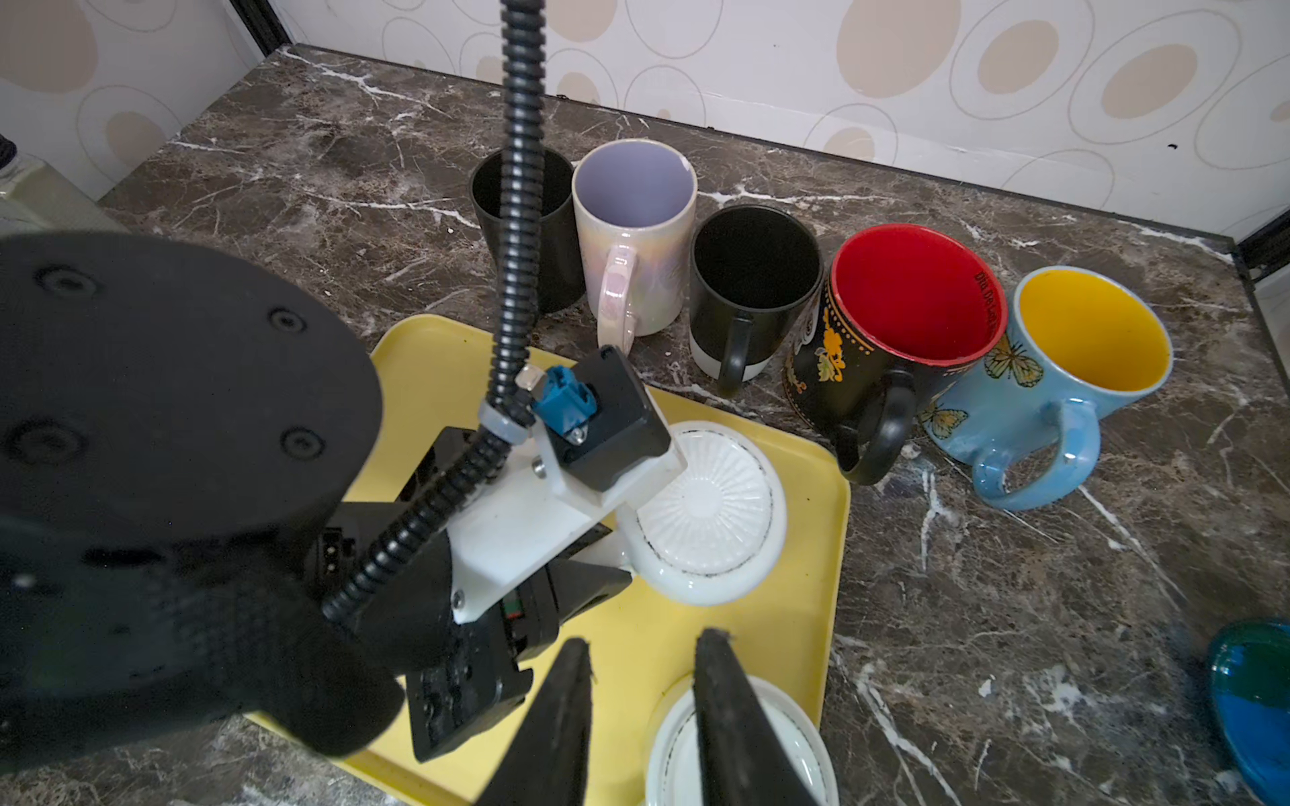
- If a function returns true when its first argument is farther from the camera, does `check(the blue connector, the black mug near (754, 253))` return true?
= no
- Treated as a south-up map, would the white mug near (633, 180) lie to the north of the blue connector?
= no
